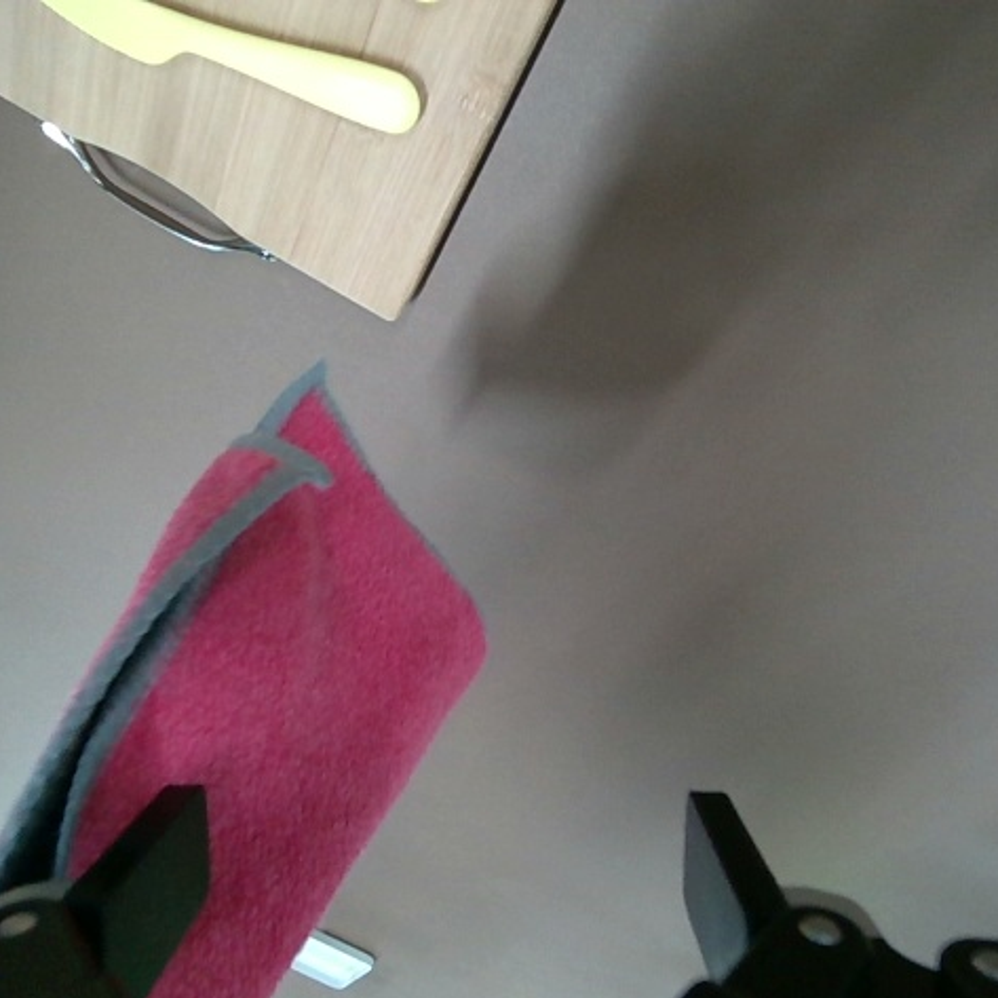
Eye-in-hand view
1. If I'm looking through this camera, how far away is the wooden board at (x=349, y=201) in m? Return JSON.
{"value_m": 0.338}
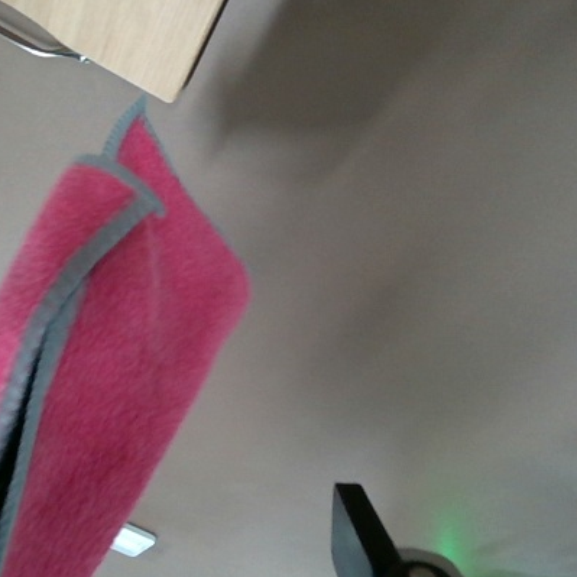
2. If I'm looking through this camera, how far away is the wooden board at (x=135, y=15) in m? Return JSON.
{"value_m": 0.336}
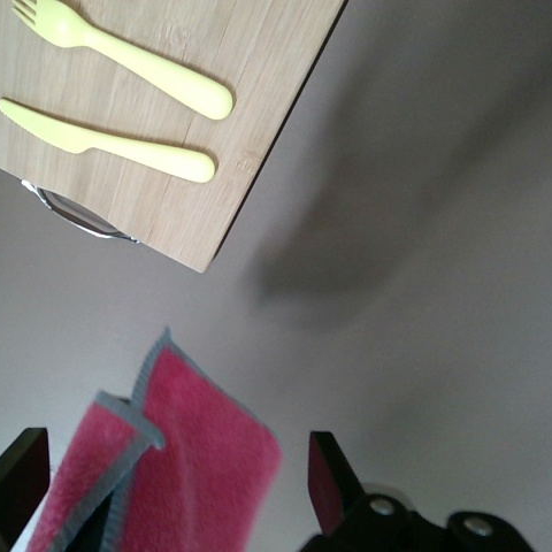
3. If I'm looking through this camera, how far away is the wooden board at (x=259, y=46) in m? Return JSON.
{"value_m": 0.263}
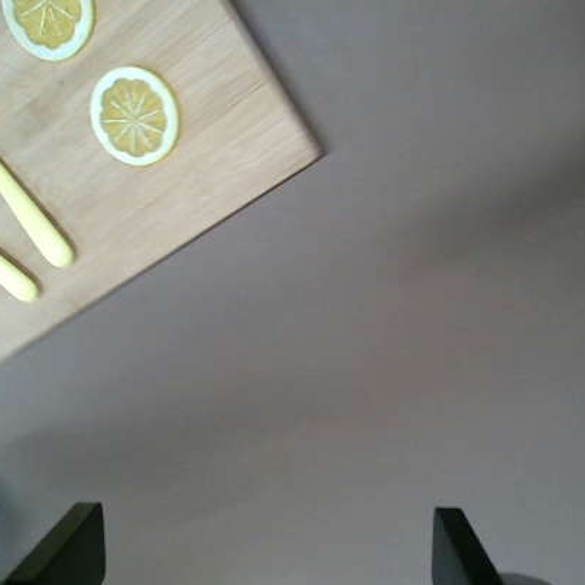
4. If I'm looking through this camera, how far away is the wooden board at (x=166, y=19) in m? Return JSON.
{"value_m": 0.324}
